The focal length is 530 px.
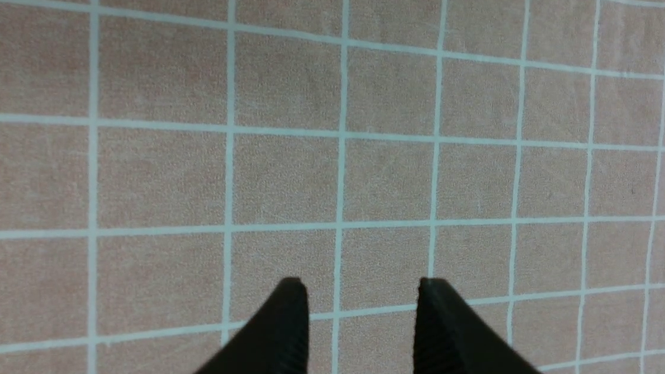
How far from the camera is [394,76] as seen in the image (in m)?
0.240

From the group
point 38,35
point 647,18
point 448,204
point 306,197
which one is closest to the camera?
point 38,35

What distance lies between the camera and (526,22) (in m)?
0.263

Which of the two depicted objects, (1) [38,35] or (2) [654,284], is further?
(2) [654,284]

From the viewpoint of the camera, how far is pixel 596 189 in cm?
28.6

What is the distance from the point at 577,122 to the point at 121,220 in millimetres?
226

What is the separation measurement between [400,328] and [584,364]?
11.9cm

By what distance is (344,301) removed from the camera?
0.238 meters

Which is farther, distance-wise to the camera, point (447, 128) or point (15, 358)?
point (447, 128)

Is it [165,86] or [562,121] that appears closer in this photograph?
[165,86]

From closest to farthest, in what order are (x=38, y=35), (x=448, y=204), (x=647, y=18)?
(x=38, y=35) < (x=448, y=204) < (x=647, y=18)

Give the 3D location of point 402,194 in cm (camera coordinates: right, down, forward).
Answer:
(3.2, 0.3, 24.5)

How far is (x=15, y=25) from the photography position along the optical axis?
18.7 centimetres

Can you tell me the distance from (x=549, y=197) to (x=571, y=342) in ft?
0.268

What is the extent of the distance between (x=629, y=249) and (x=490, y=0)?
161 millimetres

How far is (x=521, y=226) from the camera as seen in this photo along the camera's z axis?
0.270 metres

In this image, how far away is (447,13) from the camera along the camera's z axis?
248mm

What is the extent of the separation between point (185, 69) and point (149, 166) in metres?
0.040

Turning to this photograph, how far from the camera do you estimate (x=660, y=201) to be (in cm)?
30.3

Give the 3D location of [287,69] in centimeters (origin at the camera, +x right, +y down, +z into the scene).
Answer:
(-1.8, -4.9, 22.2)

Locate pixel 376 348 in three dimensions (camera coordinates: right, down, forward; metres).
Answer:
(0.020, 0.074, 0.246)

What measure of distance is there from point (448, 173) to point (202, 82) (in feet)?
0.391

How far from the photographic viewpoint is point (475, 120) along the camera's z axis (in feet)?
0.841
